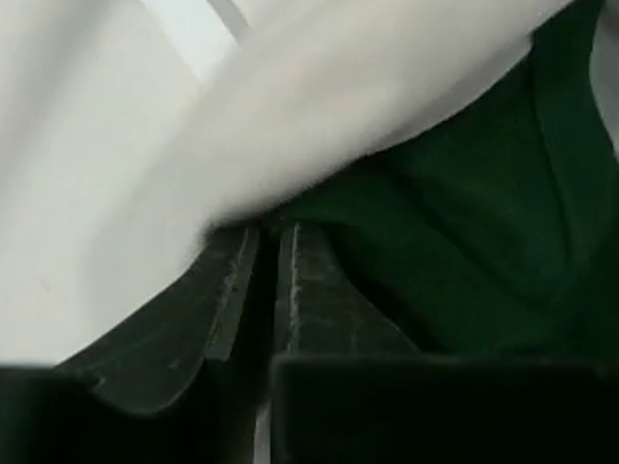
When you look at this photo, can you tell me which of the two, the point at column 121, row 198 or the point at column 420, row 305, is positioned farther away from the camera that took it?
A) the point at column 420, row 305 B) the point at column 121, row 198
B) the point at column 121, row 198

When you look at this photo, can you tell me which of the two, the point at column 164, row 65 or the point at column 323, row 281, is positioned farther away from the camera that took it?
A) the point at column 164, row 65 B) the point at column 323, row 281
A) the point at column 164, row 65

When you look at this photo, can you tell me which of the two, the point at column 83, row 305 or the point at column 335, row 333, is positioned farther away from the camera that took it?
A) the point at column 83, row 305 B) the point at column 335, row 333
A) the point at column 83, row 305

